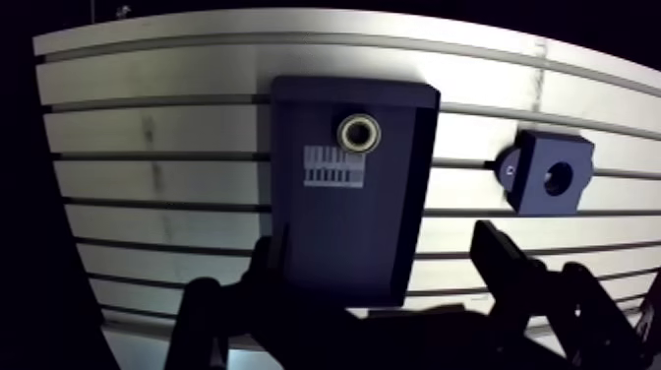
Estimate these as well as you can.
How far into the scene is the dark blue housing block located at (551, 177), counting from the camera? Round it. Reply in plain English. 32 cm from the camera.
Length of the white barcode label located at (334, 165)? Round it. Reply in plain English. My estimate is 5 cm.
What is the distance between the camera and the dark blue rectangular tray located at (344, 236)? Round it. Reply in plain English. I'd estimate 34 cm.
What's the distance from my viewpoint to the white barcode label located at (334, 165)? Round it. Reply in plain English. The white barcode label located at (334, 165) sits about 31 cm away.
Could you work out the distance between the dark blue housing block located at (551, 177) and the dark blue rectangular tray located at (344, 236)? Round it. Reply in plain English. Roughly 21 cm.
